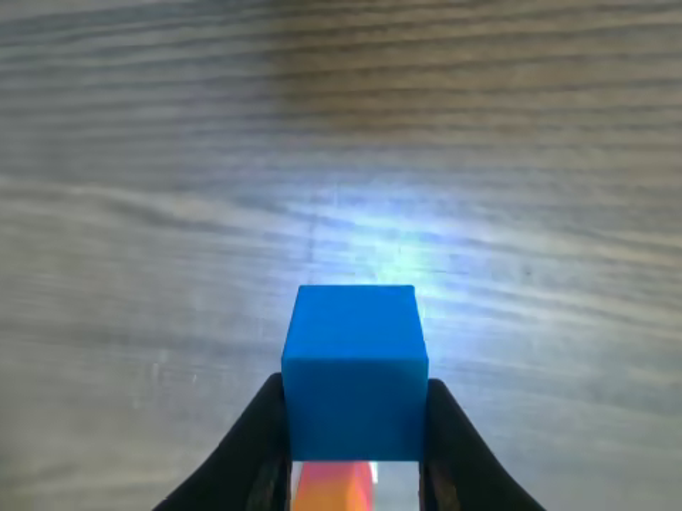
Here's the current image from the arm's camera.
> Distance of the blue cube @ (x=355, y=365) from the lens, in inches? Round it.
3 in.
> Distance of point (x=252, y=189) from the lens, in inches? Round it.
8 in.
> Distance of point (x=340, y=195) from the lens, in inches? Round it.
8 in.
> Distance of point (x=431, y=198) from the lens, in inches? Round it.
8 in.
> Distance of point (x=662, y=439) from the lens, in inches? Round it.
9 in.
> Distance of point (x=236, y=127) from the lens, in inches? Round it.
8 in.
